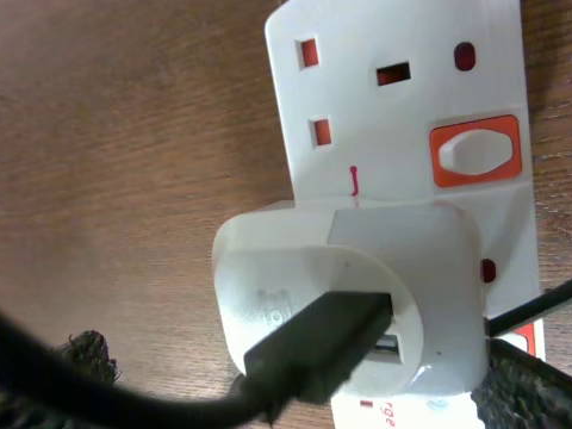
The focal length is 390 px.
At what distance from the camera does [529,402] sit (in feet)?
0.243

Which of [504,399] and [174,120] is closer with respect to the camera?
[504,399]

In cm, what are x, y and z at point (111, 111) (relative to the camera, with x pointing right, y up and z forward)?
(-8.2, 4.8, 18.3)

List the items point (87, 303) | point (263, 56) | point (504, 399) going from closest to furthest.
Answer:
point (504, 399)
point (263, 56)
point (87, 303)

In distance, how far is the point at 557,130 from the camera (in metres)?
0.107

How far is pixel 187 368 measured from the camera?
0.646ft

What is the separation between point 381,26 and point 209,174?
0.094m

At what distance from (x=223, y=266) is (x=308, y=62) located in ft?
0.200

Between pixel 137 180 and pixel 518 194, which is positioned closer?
pixel 518 194

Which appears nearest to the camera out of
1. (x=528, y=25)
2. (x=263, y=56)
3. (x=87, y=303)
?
(x=528, y=25)

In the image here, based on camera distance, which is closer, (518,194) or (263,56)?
(518,194)

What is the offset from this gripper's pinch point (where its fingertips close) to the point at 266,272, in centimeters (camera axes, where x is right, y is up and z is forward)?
(-0.7, 2.1, -0.5)

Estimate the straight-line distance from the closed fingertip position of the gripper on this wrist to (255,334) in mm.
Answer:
11

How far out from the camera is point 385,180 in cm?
10.5

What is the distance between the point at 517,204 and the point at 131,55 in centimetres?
16.2

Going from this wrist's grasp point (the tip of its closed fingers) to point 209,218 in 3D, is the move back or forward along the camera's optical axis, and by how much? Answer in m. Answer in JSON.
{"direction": "forward", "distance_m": 0.075}

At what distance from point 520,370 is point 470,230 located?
0.098 ft

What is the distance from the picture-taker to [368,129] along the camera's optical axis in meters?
0.104

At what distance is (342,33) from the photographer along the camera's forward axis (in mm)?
102

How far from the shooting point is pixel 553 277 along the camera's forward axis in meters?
0.115

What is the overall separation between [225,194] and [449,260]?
107mm

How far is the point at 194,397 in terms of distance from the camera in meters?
0.200

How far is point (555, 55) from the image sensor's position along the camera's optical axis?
0.104 meters

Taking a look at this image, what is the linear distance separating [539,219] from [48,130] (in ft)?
0.745

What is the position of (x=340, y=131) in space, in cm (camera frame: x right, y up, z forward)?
(1.5, 2.3, 10.8)

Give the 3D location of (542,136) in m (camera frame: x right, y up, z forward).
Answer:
(0.074, 0.023, 0.109)

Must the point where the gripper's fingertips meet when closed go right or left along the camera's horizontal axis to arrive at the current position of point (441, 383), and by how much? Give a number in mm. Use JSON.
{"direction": "right", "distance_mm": 30}
